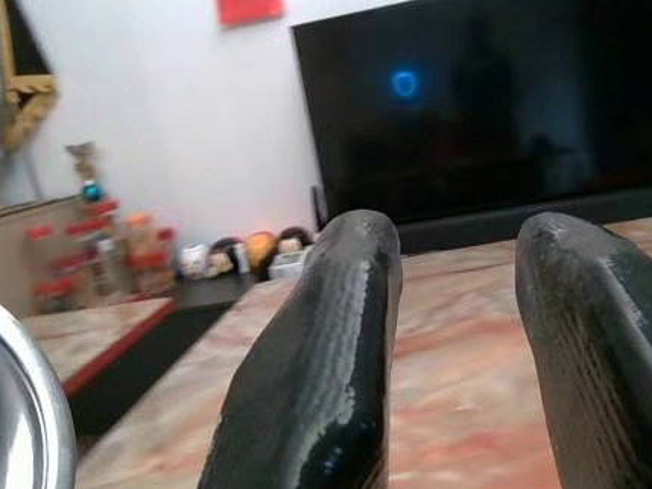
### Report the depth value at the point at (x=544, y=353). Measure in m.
Maybe 0.086 meters.

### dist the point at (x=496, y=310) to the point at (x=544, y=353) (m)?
It's about 0.608 meters.

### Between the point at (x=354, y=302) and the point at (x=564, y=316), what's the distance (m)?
Around 0.027 meters.

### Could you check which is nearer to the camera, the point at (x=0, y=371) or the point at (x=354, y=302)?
The point at (x=354, y=302) sits closer.

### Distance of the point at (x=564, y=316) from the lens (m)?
About 0.075 meters.

